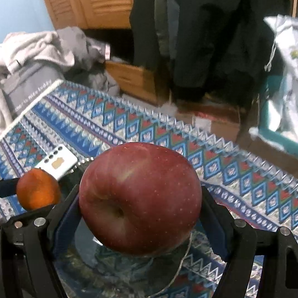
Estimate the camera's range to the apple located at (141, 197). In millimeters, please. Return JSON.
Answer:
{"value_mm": 70}
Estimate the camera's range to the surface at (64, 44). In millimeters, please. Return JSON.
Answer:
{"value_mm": 512}
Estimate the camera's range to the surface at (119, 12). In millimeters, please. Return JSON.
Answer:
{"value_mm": 522}
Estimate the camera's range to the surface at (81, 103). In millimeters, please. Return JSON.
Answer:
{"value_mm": 414}
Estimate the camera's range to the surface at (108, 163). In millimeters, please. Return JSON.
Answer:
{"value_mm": 83}
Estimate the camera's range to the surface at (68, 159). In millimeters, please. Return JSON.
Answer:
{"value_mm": 338}
